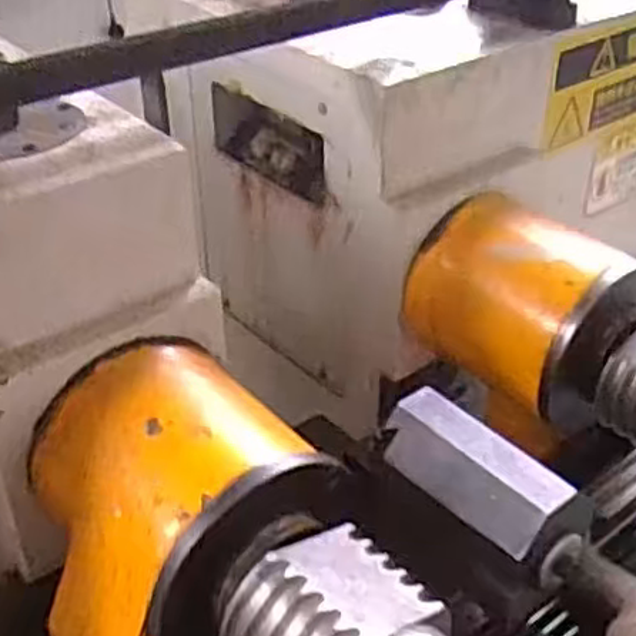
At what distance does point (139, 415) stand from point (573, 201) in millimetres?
479

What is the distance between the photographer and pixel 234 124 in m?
0.80

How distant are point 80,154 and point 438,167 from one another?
264mm

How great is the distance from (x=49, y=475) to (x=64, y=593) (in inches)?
2.51

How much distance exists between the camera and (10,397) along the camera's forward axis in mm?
472

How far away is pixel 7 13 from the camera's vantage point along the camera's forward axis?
172.0 centimetres

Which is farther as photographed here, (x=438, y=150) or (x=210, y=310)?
(x=438, y=150)

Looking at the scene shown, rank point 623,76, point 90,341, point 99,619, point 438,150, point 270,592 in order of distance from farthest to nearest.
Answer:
1. point 623,76
2. point 438,150
3. point 90,341
4. point 99,619
5. point 270,592

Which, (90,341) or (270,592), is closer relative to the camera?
(270,592)

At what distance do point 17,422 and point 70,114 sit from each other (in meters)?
0.18

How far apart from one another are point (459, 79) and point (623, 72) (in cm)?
20.4

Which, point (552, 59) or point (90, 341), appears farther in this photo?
point (552, 59)

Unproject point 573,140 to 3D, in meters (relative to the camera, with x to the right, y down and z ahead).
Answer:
(0.214, -0.149, 0.750)

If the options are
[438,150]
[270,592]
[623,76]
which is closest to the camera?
[270,592]

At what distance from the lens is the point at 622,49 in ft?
2.42

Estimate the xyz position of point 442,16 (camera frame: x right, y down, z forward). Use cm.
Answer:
(9.9, -24.0, 71.8)

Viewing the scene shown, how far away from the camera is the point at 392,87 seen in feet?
1.93

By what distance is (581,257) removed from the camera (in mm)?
607

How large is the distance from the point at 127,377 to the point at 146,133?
0.14 metres

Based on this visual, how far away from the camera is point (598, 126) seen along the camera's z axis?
0.77 metres

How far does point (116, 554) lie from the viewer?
1.448ft

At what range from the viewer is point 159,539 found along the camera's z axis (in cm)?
42.5

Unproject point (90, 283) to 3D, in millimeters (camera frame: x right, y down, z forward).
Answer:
(-126, -19, 508)
